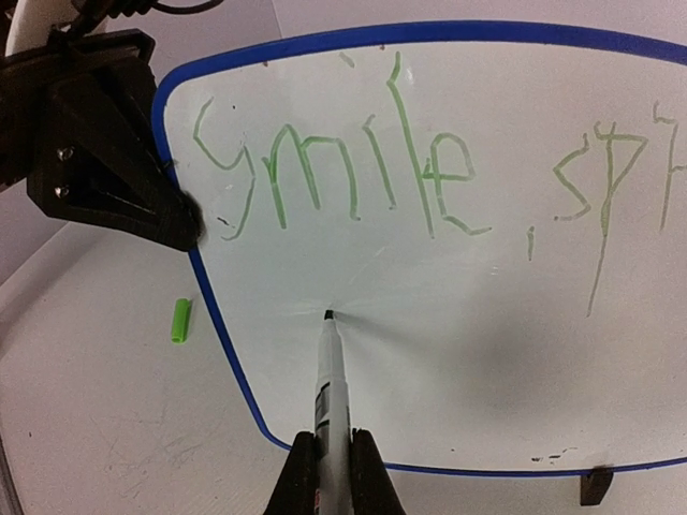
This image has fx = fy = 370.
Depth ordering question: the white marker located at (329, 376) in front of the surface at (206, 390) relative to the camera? yes
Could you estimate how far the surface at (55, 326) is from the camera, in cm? 34.3 cm
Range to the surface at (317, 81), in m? 0.095 m
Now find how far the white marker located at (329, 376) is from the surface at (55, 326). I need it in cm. 40.7 cm
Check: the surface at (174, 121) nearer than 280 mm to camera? yes
